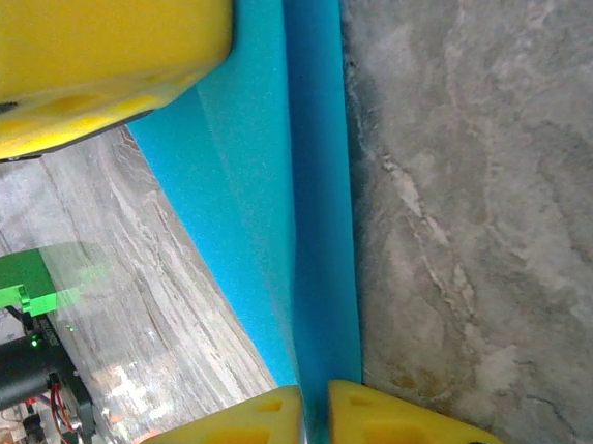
the green block offset from the gripper tips along pointing direction (inches): 8
the green block lateral side relative to the gripper: left
Image-frame vertical shift to point the jaws at the folded paper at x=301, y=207: up
